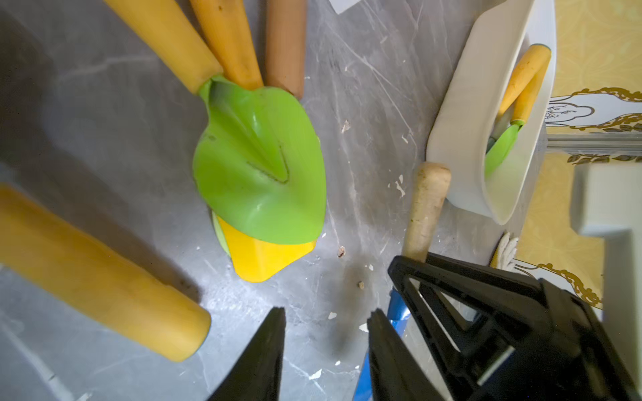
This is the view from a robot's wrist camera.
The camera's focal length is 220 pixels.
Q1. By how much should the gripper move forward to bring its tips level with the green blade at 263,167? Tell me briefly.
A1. Roughly 1.8 in.

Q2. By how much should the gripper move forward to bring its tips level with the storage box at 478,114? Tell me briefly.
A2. Roughly 6.3 in.

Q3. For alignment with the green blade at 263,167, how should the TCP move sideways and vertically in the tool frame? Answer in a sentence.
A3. I'd say 1.2 in left and 1.9 in up.

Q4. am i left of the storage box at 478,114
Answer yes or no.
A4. yes

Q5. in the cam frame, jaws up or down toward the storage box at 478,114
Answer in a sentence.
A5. Move up in the image.

